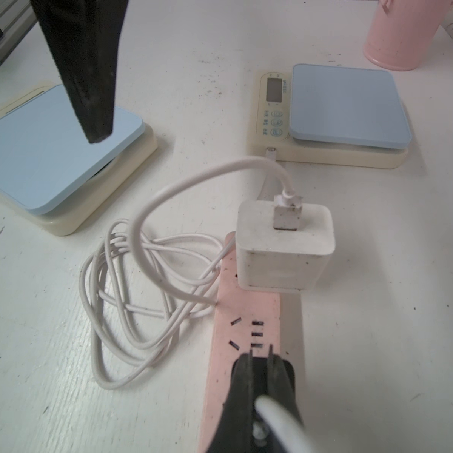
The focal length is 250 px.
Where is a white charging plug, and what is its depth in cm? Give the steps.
Location: (282, 258)
Edge pixels: (236, 246), (334, 246)
Apparent size = 334 - 236 = 98 px
True size ≈ 5.3 cm
Depth = focal length × true size / apparent size = 250 × 5.3 / 98 = 13.5 cm
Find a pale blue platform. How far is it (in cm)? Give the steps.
Location: (347, 109)
Edge pixels: (291, 101), (403, 110)
Apparent size = √((403 - 291)² + (110 - 101)²) = 112 px
True size ≈ 12.3 cm
Depth = focal length × true size / apparent size = 250 × 12.3 / 112 = 27.5 cm
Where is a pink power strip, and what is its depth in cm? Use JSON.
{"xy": [246, 324], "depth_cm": 16.8}
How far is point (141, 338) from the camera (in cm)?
18.8
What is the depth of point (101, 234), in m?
0.228
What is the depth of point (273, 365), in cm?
8.5
